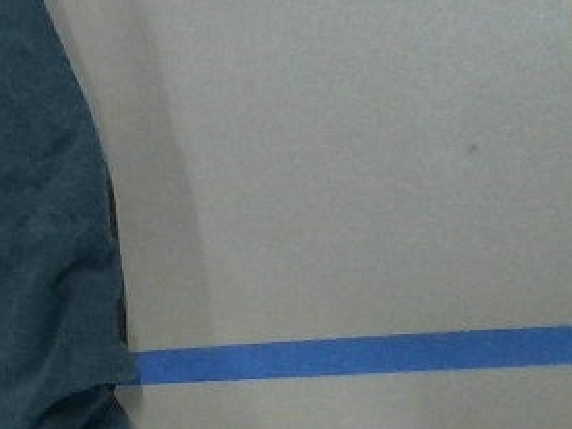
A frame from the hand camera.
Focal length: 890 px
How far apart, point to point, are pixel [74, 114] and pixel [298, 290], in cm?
It's about 8.0 cm.

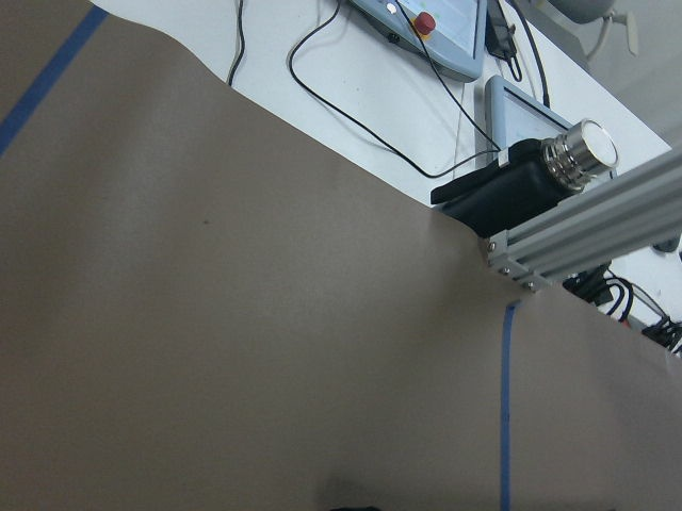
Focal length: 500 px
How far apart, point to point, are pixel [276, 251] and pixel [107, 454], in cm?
It's about 15.9 cm.

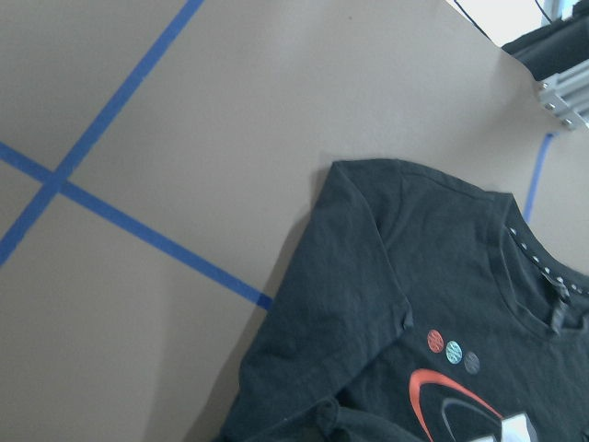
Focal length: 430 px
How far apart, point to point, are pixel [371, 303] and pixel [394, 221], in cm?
It's about 8.1 cm.

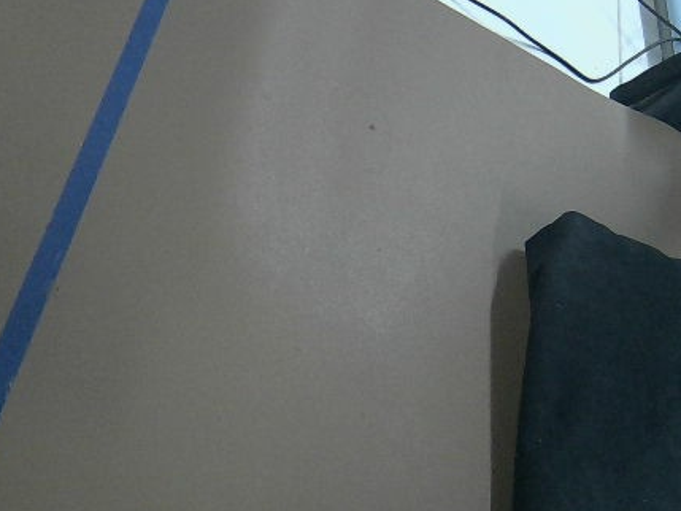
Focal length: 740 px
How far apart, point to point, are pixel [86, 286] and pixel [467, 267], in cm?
It's about 18.9 cm.

